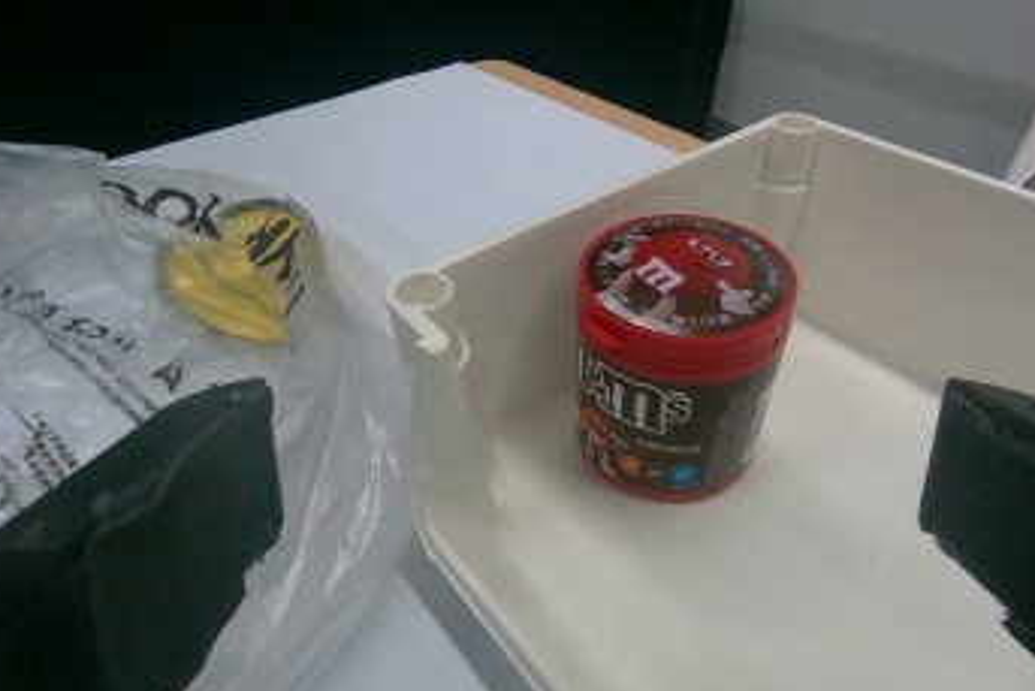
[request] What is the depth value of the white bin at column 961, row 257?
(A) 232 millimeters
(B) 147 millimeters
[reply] A
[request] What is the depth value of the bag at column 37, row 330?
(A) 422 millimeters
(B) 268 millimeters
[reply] B
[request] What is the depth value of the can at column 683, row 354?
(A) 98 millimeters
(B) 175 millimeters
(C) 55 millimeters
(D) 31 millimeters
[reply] B
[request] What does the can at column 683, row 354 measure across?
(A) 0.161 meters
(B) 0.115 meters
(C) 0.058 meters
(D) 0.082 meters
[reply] C
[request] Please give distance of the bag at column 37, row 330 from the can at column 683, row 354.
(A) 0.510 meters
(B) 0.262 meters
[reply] B
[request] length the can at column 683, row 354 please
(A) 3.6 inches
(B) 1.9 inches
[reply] A
